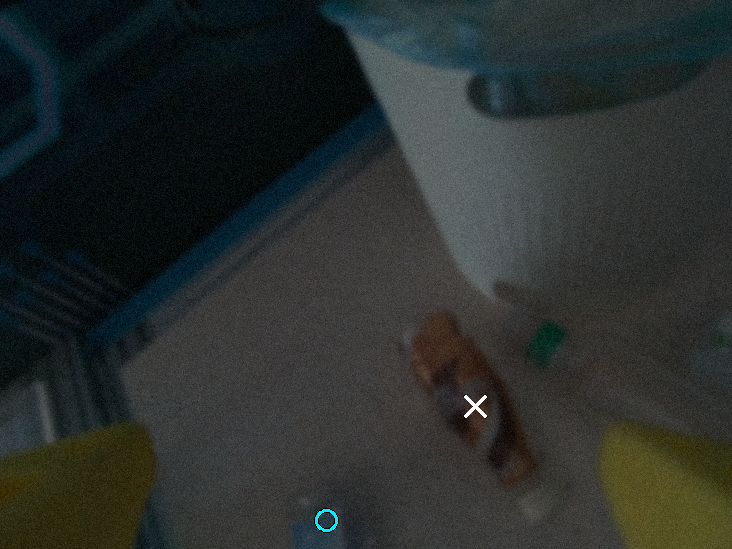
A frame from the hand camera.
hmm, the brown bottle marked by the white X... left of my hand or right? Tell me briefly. Right, I think.
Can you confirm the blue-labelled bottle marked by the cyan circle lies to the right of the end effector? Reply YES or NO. NO
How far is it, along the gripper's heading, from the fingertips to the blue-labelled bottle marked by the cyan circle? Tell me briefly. About 14 centimeters along the axis.
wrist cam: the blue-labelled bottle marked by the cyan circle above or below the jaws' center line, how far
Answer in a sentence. The blue-labelled bottle marked by the cyan circle is 23 centimeters down.
